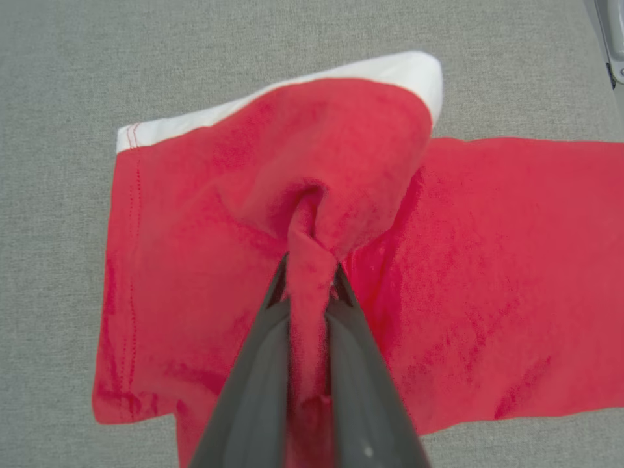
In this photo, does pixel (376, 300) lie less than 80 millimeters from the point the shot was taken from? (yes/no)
No
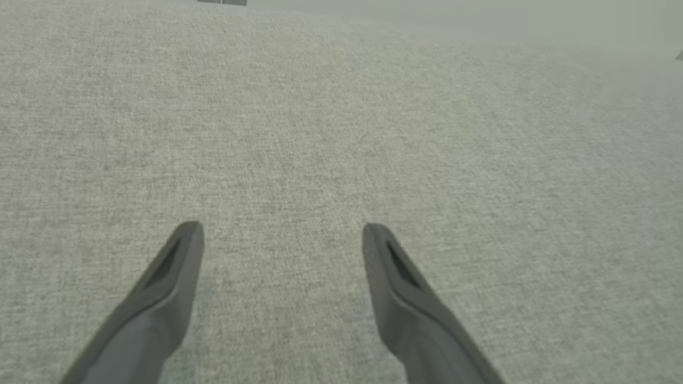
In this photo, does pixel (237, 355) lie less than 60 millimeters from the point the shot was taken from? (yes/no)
No
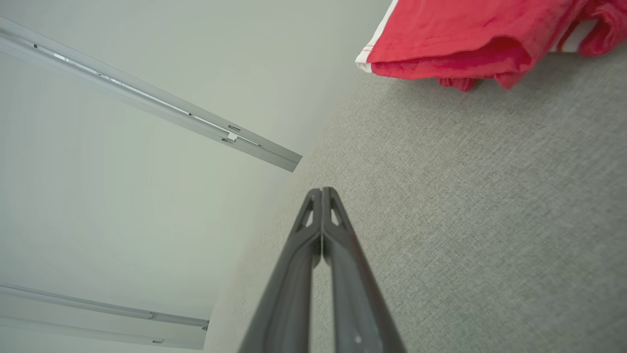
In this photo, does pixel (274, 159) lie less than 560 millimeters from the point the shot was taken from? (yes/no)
No
